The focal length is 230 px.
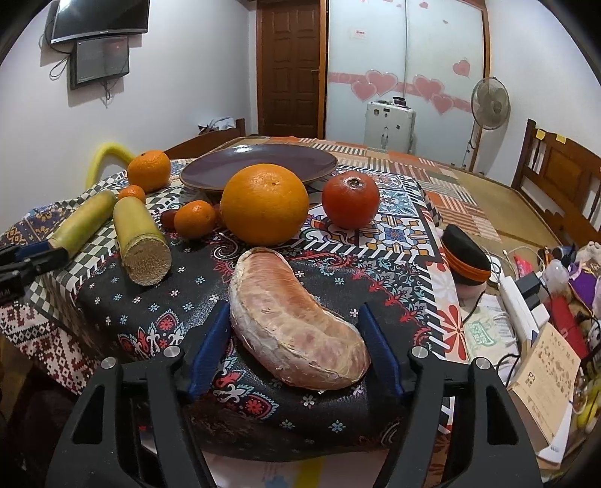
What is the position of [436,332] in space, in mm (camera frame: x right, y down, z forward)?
(82, 48, 110)

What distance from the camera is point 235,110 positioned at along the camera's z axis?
87.60 inches

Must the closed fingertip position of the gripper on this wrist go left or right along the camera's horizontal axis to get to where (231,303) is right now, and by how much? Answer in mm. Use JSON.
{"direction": "left", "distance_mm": 32}

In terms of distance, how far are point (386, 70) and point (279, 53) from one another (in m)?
1.36

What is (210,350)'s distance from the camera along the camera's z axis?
0.263ft

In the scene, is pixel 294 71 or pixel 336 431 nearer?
pixel 336 431

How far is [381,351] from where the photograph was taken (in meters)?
0.08

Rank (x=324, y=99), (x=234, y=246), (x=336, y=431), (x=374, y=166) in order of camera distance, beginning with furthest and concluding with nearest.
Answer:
(x=324, y=99)
(x=374, y=166)
(x=234, y=246)
(x=336, y=431)

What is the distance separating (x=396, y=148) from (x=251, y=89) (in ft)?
6.50

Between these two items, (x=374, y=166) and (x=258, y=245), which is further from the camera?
(x=374, y=166)

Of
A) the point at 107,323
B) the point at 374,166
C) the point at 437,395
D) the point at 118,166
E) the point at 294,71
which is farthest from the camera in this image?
the point at 294,71

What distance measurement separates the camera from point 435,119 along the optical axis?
5.007ft

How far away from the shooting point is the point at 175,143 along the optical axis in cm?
153.4

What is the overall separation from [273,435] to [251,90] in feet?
10.25

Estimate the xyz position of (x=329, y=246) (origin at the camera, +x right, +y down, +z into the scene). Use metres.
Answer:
(0.028, -0.002, 0.176)

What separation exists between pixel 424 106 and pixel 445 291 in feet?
6.99

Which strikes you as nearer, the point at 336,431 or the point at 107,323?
the point at 336,431

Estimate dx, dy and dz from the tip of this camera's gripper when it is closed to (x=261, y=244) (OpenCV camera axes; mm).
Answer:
(-24, -40, 31)

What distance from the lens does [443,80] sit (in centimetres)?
127.3

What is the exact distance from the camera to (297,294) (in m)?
0.12

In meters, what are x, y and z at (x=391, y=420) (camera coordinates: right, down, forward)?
(0.044, 0.076, 0.076)

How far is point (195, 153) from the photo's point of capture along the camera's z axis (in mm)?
987

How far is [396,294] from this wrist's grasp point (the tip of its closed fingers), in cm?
6.5

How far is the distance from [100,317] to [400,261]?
218mm

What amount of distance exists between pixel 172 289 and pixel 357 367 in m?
0.12

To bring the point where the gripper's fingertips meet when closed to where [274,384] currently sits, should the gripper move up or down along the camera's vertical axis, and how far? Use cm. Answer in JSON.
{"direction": "down", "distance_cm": 2.4}

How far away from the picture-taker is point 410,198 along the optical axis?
245 millimetres
